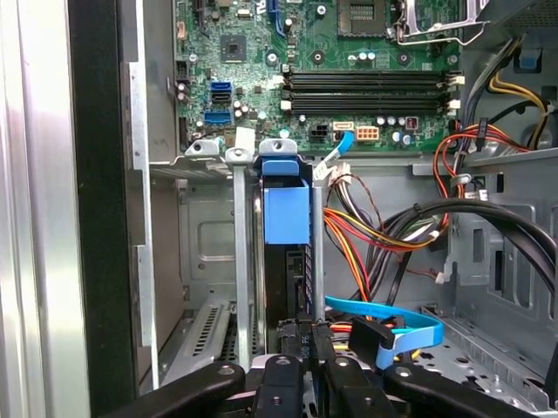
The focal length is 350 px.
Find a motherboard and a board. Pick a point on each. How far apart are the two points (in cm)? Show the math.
Motherboard: at (307, 71), depth: about 28.4 cm
Board: at (315, 30), depth: about 29.0 cm
Offset in the image plane: about 3.8 cm
Depth offset = 29.0 - 28.4 = 0.6 cm
Total distance = sqrt(offset in the image plane^2 + depth offset^2) = sqrt(3.8^2 + 0.6^2) = 3.8 cm
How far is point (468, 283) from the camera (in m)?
0.266
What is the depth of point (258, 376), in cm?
11.2
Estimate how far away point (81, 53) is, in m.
0.133
